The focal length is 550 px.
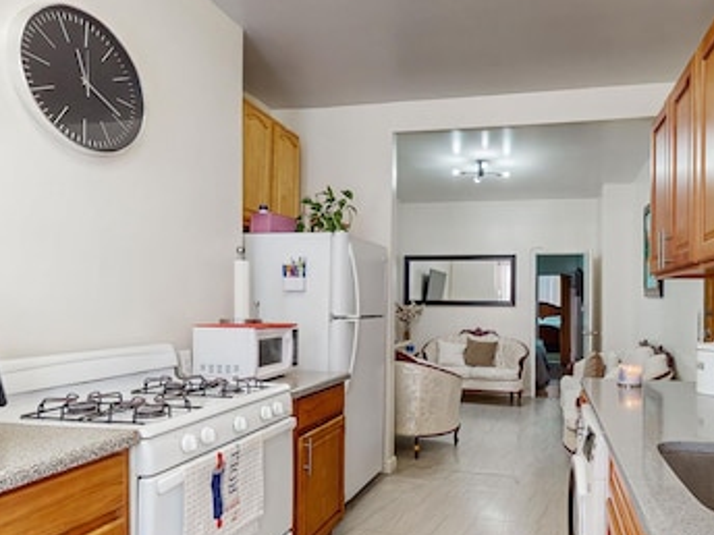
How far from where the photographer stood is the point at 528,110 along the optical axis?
365cm

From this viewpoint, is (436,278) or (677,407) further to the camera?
(436,278)

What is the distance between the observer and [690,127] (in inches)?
72.2

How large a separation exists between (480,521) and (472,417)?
8.87 ft

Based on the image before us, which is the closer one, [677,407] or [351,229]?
[677,407]

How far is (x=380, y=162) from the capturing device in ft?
13.0

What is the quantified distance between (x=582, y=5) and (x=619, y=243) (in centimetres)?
352

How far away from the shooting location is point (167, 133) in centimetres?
258

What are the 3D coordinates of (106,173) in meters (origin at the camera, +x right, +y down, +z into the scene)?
(-0.90, -0.34, 2.26)

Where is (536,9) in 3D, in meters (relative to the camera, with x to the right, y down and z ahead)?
(0.89, -1.25, 2.66)

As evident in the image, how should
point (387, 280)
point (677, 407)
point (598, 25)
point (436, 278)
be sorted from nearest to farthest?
point (677, 407), point (598, 25), point (387, 280), point (436, 278)

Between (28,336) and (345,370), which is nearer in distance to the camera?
(28,336)

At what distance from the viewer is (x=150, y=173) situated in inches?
97.4

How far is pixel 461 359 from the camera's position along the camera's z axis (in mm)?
6504

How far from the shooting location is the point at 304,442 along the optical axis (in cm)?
239

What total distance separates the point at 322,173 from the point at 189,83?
4.84 ft

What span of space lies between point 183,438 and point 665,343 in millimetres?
4080

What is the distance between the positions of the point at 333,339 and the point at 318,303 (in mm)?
210

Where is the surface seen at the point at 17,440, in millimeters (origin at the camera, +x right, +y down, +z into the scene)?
(-763, 406, 1391)

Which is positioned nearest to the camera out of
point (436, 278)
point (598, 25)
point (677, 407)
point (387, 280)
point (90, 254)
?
point (677, 407)

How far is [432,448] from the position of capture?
4427mm

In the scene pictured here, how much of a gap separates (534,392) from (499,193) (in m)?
2.56

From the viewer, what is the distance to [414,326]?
23.8ft
